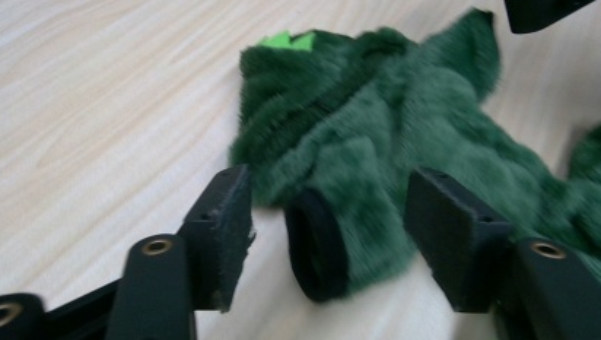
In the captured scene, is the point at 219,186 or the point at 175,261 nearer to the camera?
the point at 175,261

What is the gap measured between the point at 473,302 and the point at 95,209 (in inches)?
6.88

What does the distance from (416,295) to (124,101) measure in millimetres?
204

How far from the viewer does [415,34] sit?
0.251 meters

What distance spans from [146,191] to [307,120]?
95 millimetres

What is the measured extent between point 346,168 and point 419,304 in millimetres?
79

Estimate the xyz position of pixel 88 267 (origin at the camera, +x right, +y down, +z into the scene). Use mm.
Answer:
(-102, 47, 152)

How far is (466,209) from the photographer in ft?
0.237

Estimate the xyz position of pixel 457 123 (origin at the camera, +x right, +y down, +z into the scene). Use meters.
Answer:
(0.075, -0.022, 0.151)

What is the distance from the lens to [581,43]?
0.864 ft

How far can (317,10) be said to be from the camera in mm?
254

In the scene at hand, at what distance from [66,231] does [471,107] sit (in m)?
0.212

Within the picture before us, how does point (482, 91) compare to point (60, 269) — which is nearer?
point (60, 269)

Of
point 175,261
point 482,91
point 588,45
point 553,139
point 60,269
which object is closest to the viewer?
point 175,261

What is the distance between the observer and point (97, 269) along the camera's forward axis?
15.2cm

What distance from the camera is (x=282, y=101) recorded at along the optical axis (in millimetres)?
166

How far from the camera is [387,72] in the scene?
17.8 centimetres

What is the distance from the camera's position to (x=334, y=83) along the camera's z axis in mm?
171

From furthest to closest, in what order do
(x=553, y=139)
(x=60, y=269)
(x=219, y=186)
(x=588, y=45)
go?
(x=588, y=45), (x=553, y=139), (x=60, y=269), (x=219, y=186)

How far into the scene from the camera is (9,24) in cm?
22.2

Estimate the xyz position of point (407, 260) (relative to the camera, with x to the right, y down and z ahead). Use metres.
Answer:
(0.049, 0.041, 0.143)

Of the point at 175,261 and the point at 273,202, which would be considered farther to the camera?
the point at 273,202

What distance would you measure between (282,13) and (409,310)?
0.224m
